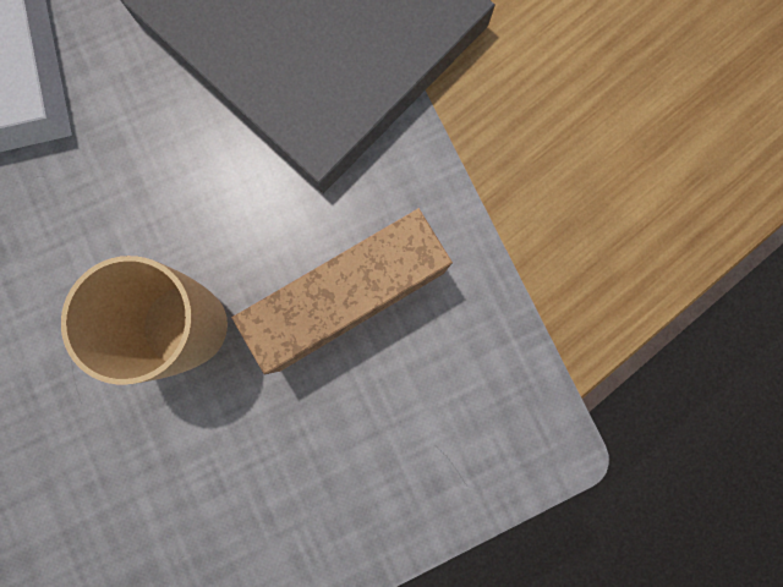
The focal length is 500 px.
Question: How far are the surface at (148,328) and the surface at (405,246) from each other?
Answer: 15.7 centimeters

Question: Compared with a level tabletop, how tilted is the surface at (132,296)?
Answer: 85°

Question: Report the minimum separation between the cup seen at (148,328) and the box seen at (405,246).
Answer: 1.0 centimeters

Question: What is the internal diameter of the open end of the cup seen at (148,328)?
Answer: 5.3 centimeters

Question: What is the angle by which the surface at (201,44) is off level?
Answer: 0°

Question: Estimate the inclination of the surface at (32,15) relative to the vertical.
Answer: 1°

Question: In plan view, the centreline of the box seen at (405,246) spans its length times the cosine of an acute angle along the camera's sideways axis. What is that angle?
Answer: 31°

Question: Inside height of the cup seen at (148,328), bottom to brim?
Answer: 6.5 centimeters

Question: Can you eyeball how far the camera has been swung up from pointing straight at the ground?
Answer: 6°

